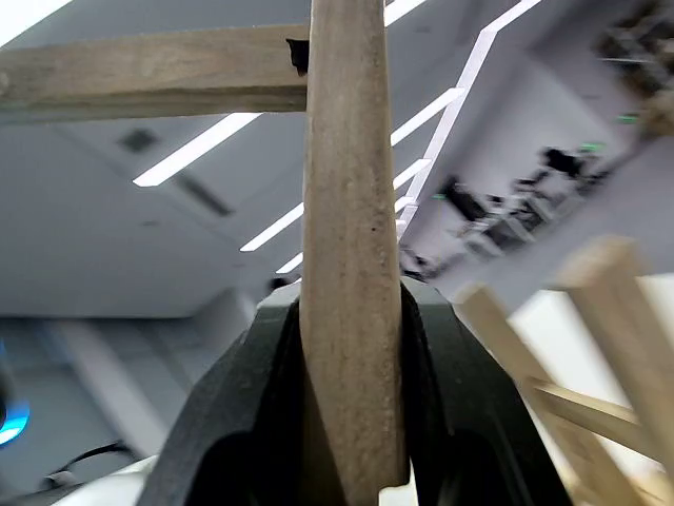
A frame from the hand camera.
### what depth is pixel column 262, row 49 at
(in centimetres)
11.1cm.

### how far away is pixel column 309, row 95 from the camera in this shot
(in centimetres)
8.9cm.

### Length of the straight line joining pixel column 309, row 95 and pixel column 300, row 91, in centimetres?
2.0cm.

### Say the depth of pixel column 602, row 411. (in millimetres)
185mm.

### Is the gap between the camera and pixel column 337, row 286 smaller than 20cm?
Yes.

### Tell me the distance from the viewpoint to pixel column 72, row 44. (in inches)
4.8in.

